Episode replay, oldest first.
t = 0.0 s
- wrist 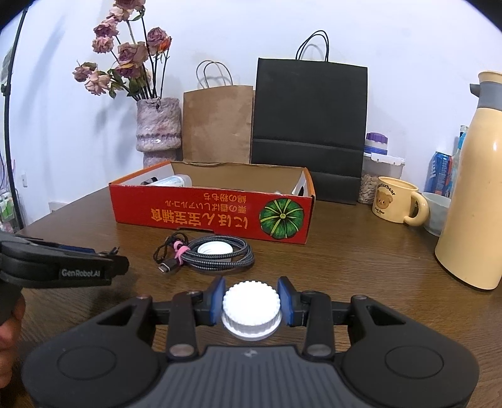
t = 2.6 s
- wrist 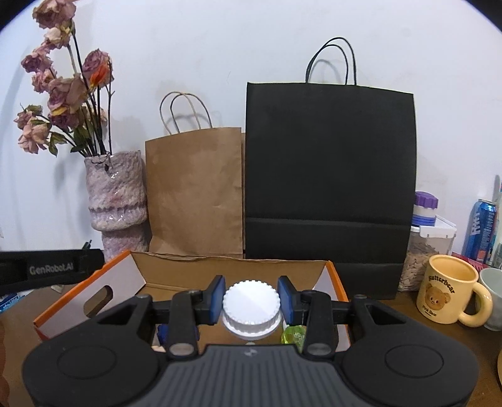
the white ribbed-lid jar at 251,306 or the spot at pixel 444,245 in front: the white ribbed-lid jar at 251,306
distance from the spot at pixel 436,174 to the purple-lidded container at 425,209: 6.0 inches
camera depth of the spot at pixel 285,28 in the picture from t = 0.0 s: 18.2 inches
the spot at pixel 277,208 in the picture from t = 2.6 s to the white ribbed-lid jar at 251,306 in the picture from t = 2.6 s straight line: 8.8 inches
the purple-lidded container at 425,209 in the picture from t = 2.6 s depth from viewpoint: 11.5 inches
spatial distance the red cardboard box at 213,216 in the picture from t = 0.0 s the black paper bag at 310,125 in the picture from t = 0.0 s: 12.2 inches
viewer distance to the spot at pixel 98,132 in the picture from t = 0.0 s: 28.2 inches
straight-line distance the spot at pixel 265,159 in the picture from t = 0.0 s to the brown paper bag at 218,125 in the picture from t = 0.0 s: 6.4 inches
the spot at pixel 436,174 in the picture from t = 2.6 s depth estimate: 14.2 inches
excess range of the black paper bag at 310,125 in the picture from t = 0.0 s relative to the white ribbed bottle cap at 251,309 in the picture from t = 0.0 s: 13.9 inches
